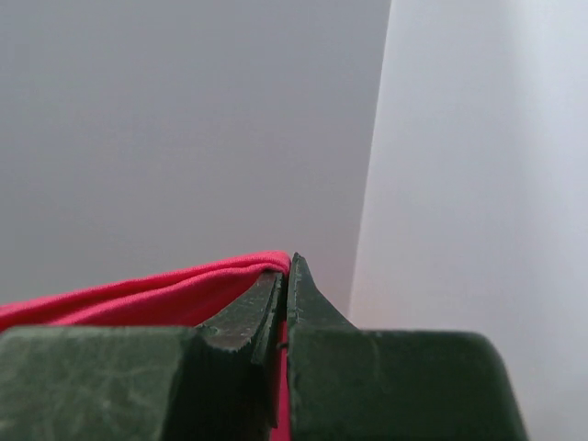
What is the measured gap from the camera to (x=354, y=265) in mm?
891

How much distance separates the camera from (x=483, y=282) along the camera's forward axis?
0.445 m

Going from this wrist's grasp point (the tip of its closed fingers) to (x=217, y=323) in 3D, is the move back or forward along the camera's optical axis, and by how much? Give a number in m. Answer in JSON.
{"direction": "back", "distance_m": 0.070}

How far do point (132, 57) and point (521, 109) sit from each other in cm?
60.0

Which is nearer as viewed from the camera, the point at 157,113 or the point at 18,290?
the point at 157,113

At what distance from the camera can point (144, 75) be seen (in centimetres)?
63.2

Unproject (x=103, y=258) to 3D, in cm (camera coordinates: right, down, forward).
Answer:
(-42.4, 8.5, 76.7)

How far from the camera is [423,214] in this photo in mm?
577

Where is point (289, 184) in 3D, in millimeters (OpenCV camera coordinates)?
(-25, -73, 767)

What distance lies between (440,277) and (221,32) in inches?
21.35

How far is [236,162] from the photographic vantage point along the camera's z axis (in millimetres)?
728

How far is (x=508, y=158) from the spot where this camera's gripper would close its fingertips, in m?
0.369

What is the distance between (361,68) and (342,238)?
370mm

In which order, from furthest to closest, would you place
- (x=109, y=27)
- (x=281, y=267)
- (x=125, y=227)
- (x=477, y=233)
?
(x=125, y=227)
(x=109, y=27)
(x=477, y=233)
(x=281, y=267)

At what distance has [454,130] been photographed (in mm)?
505

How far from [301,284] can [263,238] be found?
71.1 centimetres

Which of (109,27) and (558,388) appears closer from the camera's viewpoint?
(558,388)

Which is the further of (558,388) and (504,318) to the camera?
(504,318)

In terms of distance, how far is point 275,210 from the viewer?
0.788 m

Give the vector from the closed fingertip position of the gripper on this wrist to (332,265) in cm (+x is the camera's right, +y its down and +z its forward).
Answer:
(7.9, 9.4, 72.5)

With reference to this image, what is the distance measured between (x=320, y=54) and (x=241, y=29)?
14.8 cm

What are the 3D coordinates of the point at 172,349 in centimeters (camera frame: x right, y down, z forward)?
(-1.2, 1.2, 3.2)

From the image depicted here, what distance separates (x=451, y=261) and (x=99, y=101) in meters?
0.644

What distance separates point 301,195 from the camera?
0.783 metres

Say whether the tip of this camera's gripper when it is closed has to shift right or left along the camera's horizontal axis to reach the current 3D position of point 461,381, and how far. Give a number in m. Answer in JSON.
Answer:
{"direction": "right", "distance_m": 0.019}

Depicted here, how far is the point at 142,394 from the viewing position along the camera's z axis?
1.18 inches

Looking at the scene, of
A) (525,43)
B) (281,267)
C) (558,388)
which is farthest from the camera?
(525,43)
